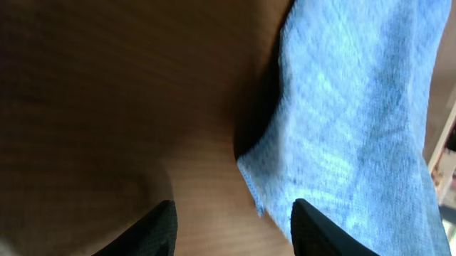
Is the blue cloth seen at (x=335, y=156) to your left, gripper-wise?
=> nope
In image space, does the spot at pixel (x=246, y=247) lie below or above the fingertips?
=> below
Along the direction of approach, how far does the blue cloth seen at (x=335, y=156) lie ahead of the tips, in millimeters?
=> 87 millimeters
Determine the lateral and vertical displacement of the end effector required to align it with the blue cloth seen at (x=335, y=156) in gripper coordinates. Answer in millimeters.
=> right by 86 millimeters; down by 31 millimeters
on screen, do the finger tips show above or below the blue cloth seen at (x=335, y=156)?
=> below
